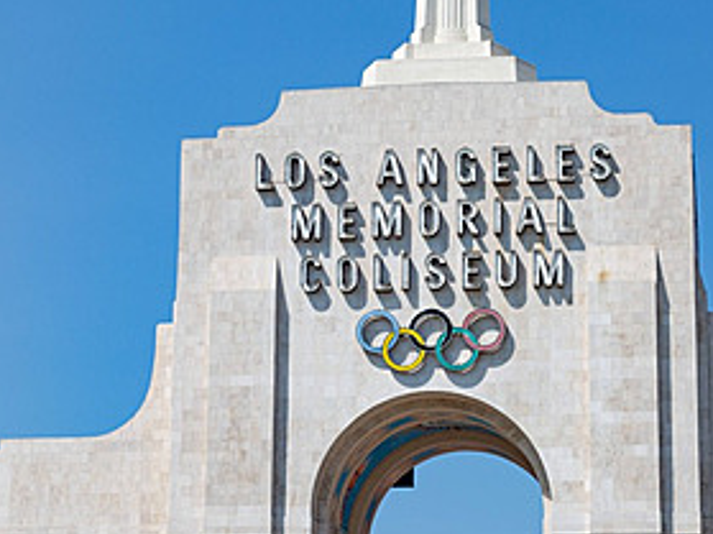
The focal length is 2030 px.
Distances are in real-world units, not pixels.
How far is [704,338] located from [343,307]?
902 centimetres

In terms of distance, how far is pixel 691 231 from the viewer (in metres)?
49.7

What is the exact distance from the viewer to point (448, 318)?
164 ft

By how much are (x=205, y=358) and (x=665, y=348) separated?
11452mm

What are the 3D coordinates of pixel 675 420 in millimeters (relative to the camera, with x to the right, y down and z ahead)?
(7698, 3694, 48805)

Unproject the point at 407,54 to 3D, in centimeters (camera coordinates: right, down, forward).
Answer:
(134, -558, 5314)

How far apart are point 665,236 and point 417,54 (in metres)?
8.31

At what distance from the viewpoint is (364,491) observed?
55.0m

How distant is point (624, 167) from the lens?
5023cm

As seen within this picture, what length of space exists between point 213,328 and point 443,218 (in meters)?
6.33

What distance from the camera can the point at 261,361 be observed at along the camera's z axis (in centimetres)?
5012

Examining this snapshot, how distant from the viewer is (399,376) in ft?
164

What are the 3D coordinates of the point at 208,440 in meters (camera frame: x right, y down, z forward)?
(-3.63, 4.26, 50.05)

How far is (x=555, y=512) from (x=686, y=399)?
4.15 meters

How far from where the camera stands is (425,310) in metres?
50.1

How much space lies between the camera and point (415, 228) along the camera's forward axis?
5051cm

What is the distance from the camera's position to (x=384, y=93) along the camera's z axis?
51415mm

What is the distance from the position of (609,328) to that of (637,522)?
470cm
